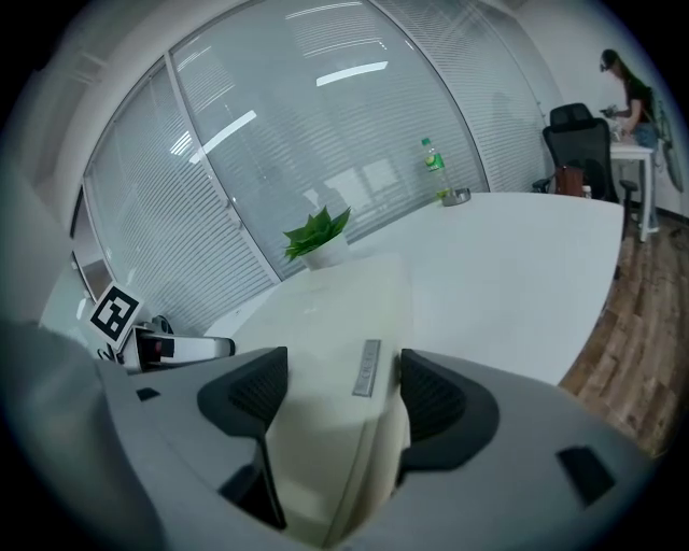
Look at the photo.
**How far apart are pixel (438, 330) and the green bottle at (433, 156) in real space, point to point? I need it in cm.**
About 60.5 centimeters.

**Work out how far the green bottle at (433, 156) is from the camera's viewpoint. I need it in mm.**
Maybe 462 millimeters.

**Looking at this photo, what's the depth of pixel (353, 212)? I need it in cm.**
I'd estimate 59.6 centimeters.

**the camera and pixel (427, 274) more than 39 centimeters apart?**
no

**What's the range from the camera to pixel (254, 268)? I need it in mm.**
About 610 millimeters.

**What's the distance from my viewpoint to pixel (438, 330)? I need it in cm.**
15.3 centimeters from the camera.

